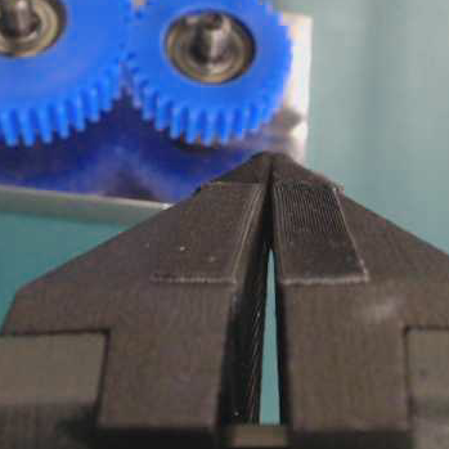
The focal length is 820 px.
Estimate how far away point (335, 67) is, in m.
0.383
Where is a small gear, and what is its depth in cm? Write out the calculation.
Pixel: (210, 59)
Endpoints: (127, 59), (290, 66)
Apparent size = √((290 - 127)² + (66 - 59)²) = 163 px
Actual size ≈ 5.9 cm
Distance = focal length · actual size / apparent size = 820 · 5.9 / 163 = 29.7 cm
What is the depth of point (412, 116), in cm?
37.7
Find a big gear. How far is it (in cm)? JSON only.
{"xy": [16, 34], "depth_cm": 28.9}
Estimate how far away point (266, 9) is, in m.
0.314
